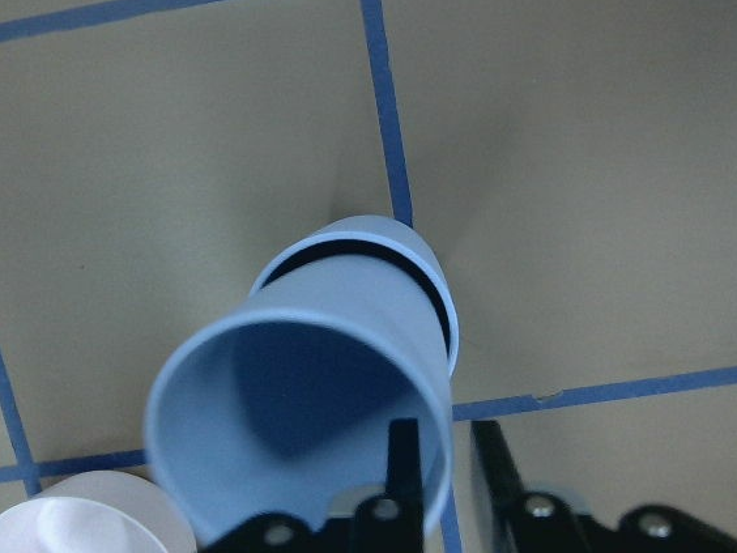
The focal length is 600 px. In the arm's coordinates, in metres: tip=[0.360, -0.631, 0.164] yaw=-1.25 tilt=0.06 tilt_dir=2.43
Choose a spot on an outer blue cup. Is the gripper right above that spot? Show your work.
Outer blue cup: pixel (272, 408)
Where the gripper would land: (444, 462)
Offset right in the image ≈ -0.052 m
Offset up in the image ≈ 0.004 m
Image right, in the arm's axes = (cos(yaw), sin(yaw)) = (cos(-1.25), sin(-1.25)) = (0.315, -0.949)
Image up, in the arm's axes = (-sin(yaw), cos(yaw)) = (0.949, 0.315)
Move = offset right · image right + offset up · image up = -0.052 · (0.315, -0.949) + 0.004 · (0.949, 0.315) = (-0.013, 0.051) m
New position = tip + move = (0.360, -0.631) + (-0.013, 0.051) = (0.347, -0.580) m
Length of the move = √((-0.013)² + 0.051²) = 0.053 m
Lined up (within 0.02 m)? 0.053 ≥ 0.02, so no
